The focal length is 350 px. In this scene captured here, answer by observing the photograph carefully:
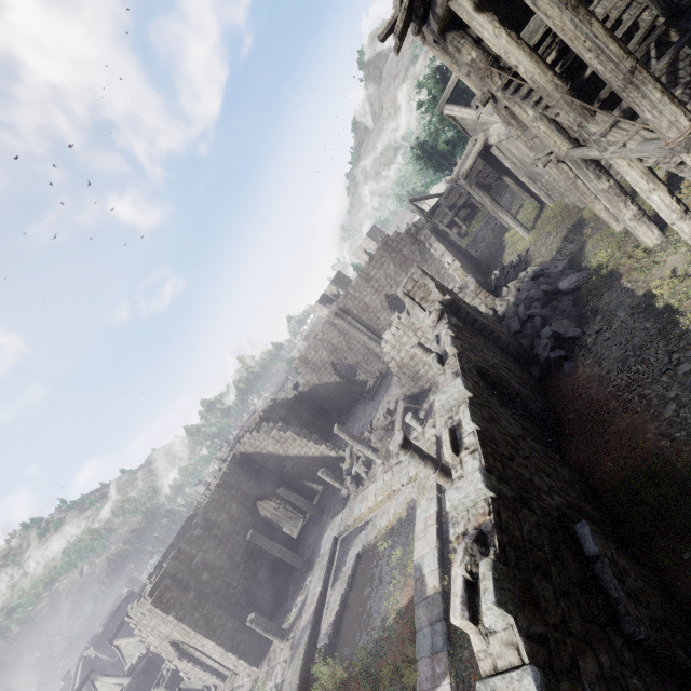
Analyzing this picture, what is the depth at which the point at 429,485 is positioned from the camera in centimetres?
1384

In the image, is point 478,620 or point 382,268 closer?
point 478,620

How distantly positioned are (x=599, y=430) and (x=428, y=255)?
1969 centimetres

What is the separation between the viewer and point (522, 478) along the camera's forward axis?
19.8ft

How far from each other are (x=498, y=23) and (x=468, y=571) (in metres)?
10.1

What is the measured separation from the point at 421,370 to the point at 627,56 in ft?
51.5

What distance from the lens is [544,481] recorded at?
6.58 metres

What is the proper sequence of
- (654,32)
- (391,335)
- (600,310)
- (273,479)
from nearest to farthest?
(654,32) → (600,310) → (391,335) → (273,479)

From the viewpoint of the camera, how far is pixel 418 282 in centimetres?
1276

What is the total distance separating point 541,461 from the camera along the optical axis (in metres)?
7.19

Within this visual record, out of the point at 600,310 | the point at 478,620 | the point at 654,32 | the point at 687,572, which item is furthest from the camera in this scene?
the point at 600,310

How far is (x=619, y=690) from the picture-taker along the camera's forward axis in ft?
12.6

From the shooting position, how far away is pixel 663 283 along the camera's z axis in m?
9.55

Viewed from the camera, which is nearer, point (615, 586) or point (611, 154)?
point (615, 586)

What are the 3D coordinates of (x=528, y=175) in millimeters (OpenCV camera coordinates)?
(10064, -9352, 19000)

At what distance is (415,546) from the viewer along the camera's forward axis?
12.3 metres

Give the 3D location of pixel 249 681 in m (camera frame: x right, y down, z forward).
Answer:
(-4.90, 17.26, 17.73)

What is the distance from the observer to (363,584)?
48.5 ft

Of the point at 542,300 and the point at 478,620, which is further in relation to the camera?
the point at 542,300

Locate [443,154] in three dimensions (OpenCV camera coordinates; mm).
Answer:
(13831, -26975, 48906)

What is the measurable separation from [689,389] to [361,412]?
76.0ft

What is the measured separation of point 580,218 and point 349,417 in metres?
21.9

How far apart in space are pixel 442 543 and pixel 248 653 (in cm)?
1403
